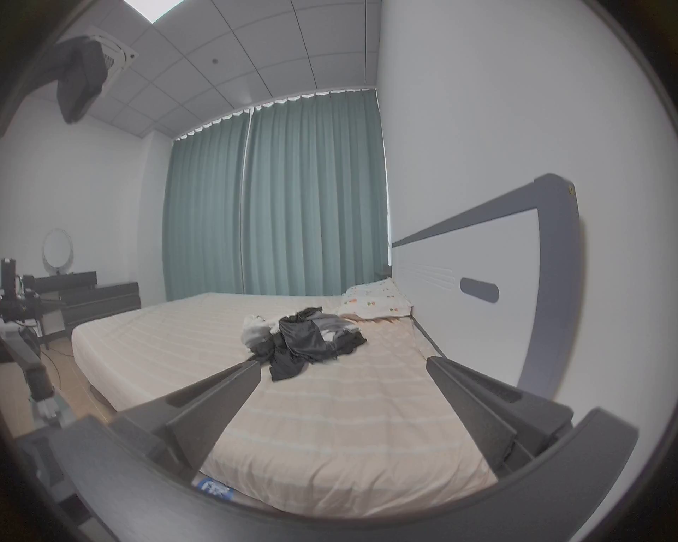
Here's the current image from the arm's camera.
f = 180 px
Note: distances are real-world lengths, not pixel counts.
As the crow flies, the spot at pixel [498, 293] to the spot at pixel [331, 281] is 1.774 meters.
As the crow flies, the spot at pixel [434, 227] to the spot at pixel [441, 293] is 0.241 meters.
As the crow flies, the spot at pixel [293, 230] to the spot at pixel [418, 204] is 1.491 meters.
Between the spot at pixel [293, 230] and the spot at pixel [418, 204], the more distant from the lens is the spot at pixel [293, 230].
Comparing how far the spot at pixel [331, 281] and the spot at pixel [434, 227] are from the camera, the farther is the spot at pixel [331, 281].
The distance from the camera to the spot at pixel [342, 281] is 2.021 meters.
